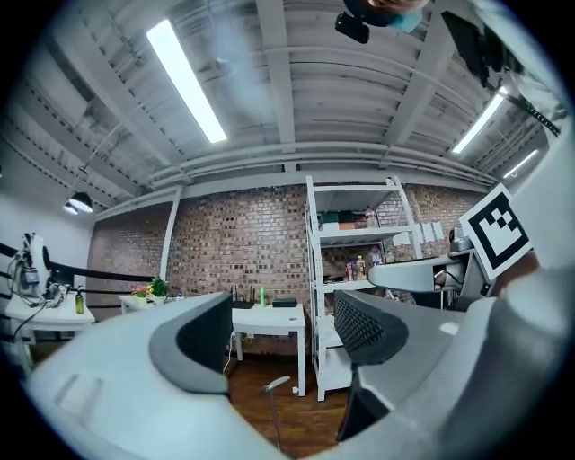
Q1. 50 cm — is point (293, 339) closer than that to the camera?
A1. no

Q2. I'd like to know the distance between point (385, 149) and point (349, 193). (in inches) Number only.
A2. 40.3

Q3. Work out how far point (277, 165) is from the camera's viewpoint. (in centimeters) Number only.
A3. 202.5

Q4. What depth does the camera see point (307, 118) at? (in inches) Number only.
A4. 56.8

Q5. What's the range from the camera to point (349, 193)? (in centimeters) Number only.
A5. 120.9

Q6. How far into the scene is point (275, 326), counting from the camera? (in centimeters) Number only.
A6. 87.0

